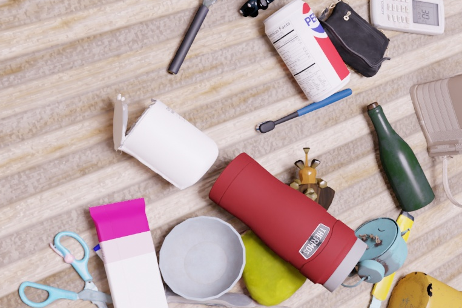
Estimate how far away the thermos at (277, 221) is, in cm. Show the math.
Edges: (222, 173), (351, 270)
Actual size across the line of sight ≈ 21.2 cm
Apparent size = √((351 − 222)² + (270 − 173)²) = 161 px
Focal length ≈ 560 px
Distance from the camera = focal length × actual size ÷ apparent size = 560 × 21.2 ÷ 161 = 73.7 cm
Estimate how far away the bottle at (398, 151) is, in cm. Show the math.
Edges: (369, 104), (421, 208)
Actual size across the line of sight ≈ 17.8 cm
Apparent size = √((421 − 369)² + (208 − 104)²) = 116 px
Distance from the camera = focal length × actual size ÷ apparent size = 560 × 17.8 ÷ 116 = 85.9 cm
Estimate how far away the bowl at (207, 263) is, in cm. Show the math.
Edges: (158, 257), (245, 257)
Actual size across the line of sight ≈ 11.1 cm
Apparent size = 245 − 158 = 87 px
Distance from the camera = focal length × actual size ÷ apparent size = 560 × 11.1 ÷ 87 = 71.4 cm
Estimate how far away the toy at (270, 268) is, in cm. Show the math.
Edges: (241, 234), (302, 285)
Actual size across the line of sight ≈ 10.7 cm
Apparent size = √((302 − 241)² + (285 − 234)²) = 80 px
Distance from the camera = focal length × actual size ÷ apparent size = 560 × 10.7 ÷ 80 = 74.9 cm
